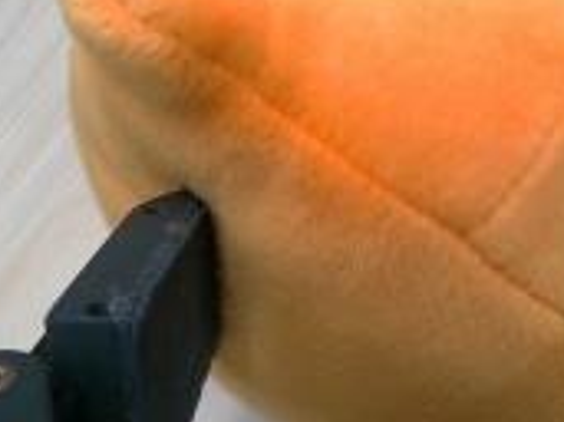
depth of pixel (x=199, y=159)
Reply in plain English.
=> Seen from the camera, pixel (x=199, y=159) lies at a depth of 0.089 meters.
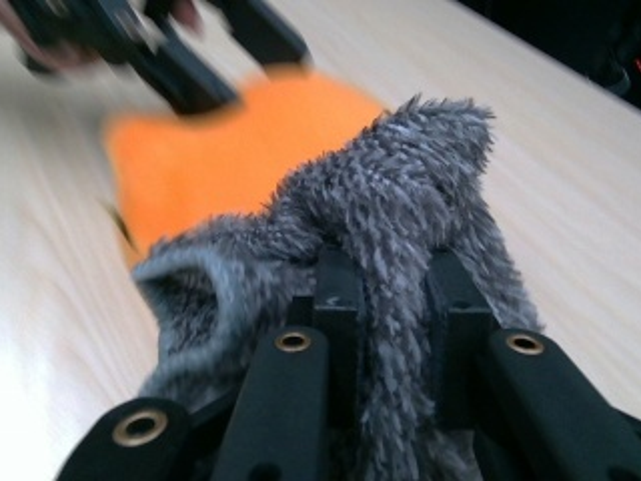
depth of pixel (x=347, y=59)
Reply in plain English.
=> Seen from the camera, pixel (x=347, y=59) lies at a depth of 0.405 meters.
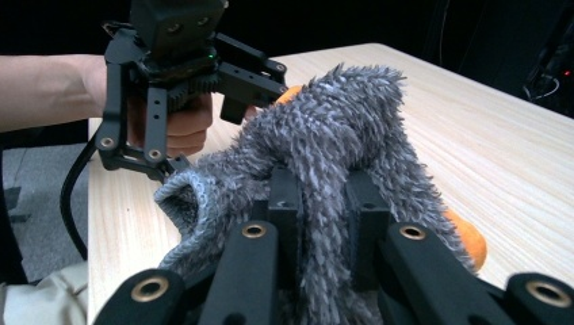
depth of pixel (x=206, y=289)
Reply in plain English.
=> Seen from the camera, pixel (x=206, y=289) lies at a depth of 0.067 meters.
